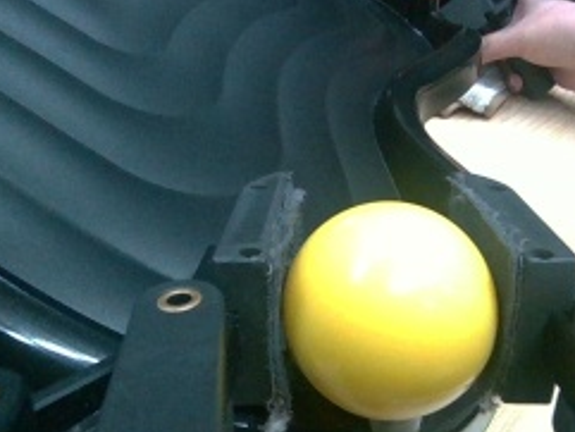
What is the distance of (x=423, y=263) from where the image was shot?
8.0 cm

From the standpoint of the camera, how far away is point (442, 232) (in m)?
0.085

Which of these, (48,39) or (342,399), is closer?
(342,399)

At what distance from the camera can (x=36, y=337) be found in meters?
0.091

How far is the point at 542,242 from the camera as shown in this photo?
78 millimetres

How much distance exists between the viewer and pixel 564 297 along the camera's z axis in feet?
0.245

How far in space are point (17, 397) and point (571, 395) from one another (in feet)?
0.233

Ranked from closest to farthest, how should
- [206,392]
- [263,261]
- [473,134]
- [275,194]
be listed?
[206,392]
[263,261]
[275,194]
[473,134]

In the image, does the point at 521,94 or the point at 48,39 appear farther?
the point at 521,94

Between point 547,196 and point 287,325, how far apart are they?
0.287 metres

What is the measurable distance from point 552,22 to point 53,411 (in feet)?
1.326

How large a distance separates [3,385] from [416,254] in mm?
57

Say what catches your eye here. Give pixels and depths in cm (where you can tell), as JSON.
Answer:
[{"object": "tray", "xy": [58, 94]}, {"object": "yellow knob", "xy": [390, 309], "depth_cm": 7.6}]

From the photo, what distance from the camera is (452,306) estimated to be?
0.077 m

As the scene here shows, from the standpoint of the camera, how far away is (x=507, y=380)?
8.0 centimetres

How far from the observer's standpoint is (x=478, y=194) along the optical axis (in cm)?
9.4

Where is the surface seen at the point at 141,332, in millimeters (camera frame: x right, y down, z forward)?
(-18, 15, 67)

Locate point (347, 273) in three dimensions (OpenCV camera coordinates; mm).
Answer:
(9, 9, 81)
